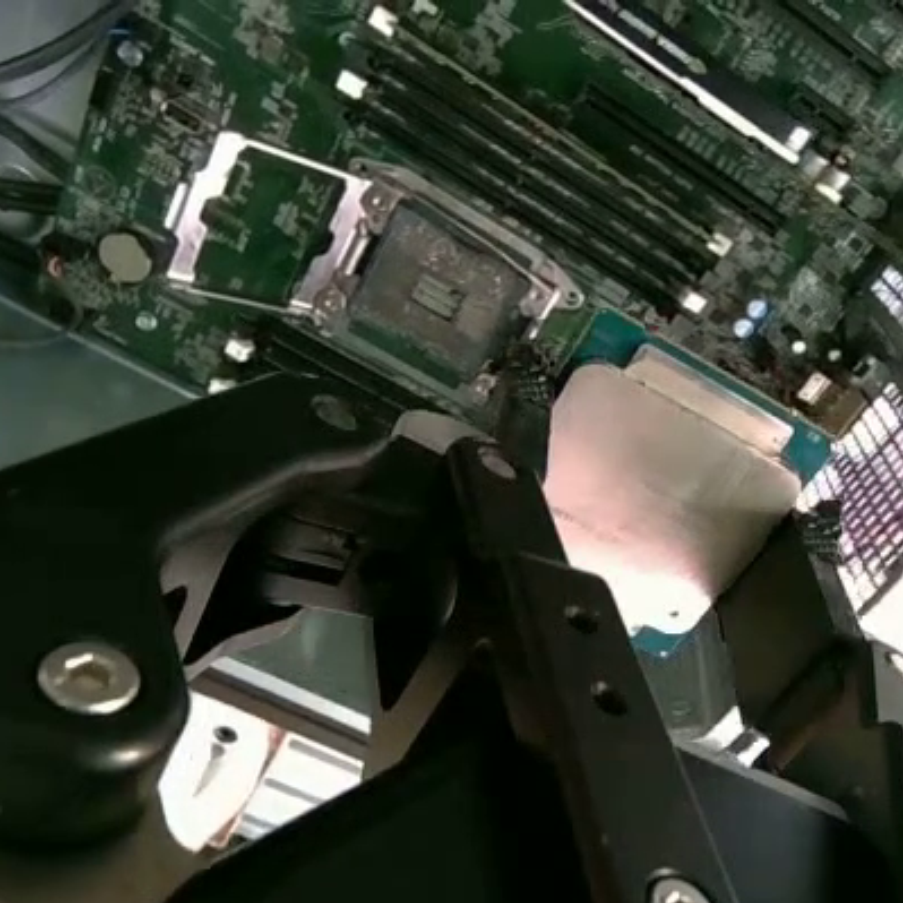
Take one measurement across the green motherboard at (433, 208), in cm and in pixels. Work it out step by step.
Real span: about 32.3 cm
Opposite edges: (59, 208), (886, 208)
Span in pixels = 886 - 59 = 827 px
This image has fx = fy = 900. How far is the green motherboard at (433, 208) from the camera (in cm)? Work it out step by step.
Distance = focal length * real span / span in pixels = 900 * 32.3 / 827 = 35.2 cm
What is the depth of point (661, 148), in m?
0.335
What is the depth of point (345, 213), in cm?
33.7
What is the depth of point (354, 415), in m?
0.109
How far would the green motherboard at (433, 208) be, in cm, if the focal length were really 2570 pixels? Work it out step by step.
Distance = focal length * real span / span in pixels = 2570 * 32.3 / 827 = 100.4 cm
